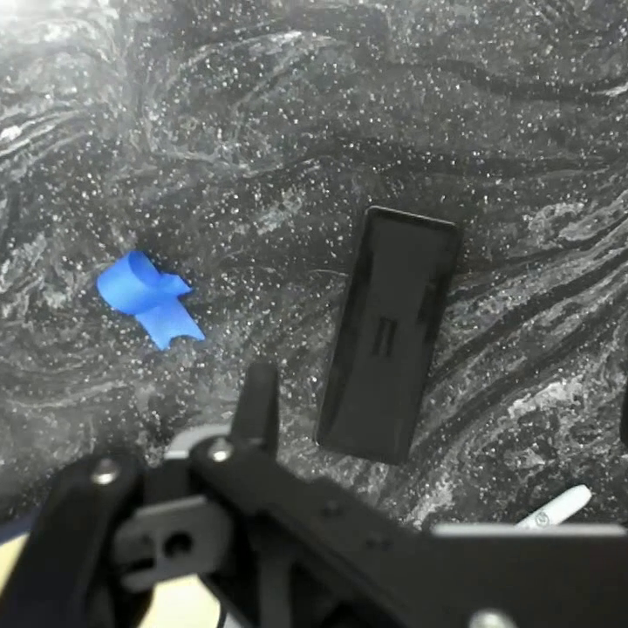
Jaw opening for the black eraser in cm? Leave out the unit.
5.0
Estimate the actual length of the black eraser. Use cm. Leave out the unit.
13.1
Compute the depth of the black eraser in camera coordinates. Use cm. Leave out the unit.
32.7
